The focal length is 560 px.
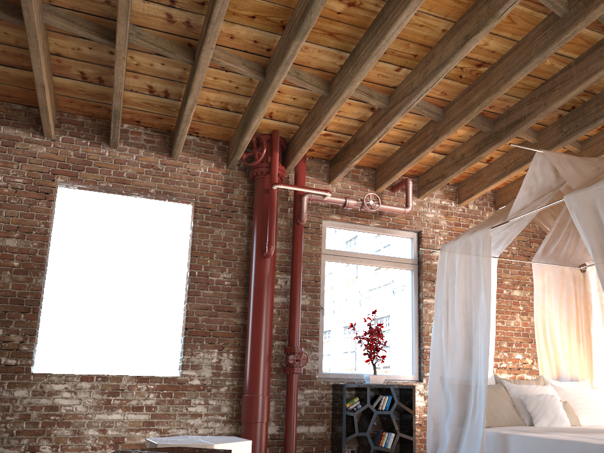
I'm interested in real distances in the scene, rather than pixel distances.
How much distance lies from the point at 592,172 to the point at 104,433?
464 centimetres

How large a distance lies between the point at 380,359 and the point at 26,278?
3.51 meters

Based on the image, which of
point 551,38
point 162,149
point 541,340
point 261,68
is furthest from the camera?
point 162,149

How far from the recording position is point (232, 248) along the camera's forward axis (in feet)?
19.5

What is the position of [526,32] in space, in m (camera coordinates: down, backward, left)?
(-1.50, -4.37, -1.73)

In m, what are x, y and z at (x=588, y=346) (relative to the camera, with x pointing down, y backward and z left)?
(1.25, -5.60, -2.99)

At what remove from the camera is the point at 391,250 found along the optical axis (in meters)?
6.66

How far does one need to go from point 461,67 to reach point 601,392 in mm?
3389

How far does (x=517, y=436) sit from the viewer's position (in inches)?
155

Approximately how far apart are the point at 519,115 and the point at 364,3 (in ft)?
6.56

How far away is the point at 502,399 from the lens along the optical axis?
15.5ft

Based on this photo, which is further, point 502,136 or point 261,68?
point 502,136

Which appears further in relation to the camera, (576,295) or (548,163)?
(576,295)

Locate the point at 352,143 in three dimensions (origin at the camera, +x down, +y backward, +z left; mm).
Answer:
(-877, -5987, -527)

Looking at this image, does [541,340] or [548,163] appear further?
[541,340]

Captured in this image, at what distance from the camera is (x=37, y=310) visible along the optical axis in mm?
5191

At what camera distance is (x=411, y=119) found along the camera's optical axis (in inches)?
222

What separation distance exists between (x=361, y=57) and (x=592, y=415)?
3.80m

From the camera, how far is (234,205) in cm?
606

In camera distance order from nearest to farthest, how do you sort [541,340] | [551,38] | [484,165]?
[551,38] < [541,340] < [484,165]

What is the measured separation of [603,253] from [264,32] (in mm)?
2949

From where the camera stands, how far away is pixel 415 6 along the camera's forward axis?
12.4 ft

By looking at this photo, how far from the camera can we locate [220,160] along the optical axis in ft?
20.2
